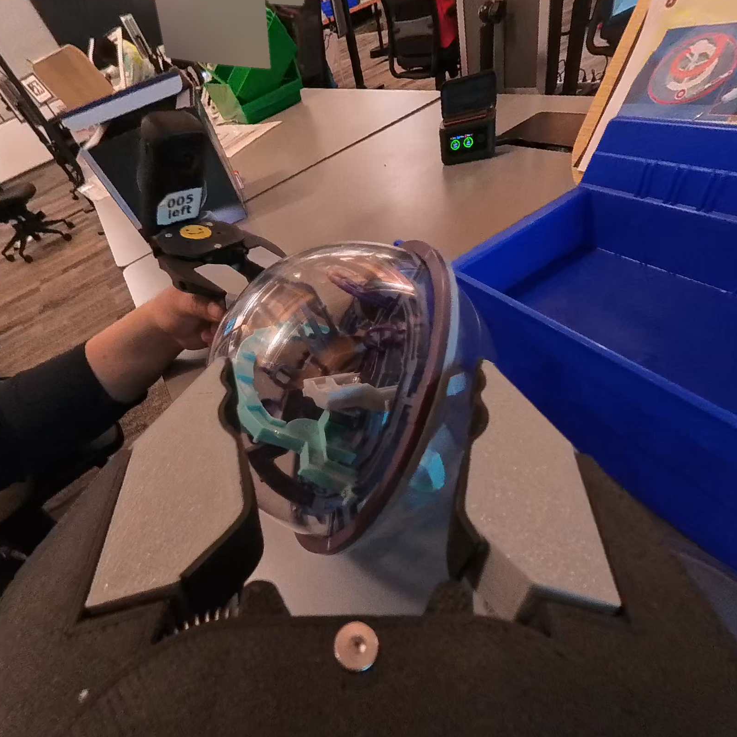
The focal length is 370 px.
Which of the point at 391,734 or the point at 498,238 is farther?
the point at 498,238

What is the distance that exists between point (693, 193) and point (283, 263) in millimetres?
305

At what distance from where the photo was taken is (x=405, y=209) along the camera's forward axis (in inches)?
20.67

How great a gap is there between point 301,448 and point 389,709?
0.107 meters

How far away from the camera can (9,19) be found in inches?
179.76

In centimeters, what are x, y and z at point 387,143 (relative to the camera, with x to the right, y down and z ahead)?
(3.2, -41.9, 72.5)

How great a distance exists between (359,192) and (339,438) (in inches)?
21.79

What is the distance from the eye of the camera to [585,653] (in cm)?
5.2

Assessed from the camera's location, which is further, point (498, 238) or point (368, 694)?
point (498, 238)

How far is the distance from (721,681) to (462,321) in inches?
4.63

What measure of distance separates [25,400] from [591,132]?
59.7 cm

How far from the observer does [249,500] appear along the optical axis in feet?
0.237

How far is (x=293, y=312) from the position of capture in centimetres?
16.7

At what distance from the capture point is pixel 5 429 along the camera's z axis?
0.346 meters

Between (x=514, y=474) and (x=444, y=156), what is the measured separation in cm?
60.3

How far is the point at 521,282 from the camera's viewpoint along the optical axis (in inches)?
14.21

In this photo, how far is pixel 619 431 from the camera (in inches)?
7.38

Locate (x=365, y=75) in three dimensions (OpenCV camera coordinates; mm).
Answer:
(-67, -3706, 4963)

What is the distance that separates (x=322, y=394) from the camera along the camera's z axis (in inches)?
5.63

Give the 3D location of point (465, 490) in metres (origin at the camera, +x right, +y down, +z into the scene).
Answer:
(0.020, 0.026, 0.077)
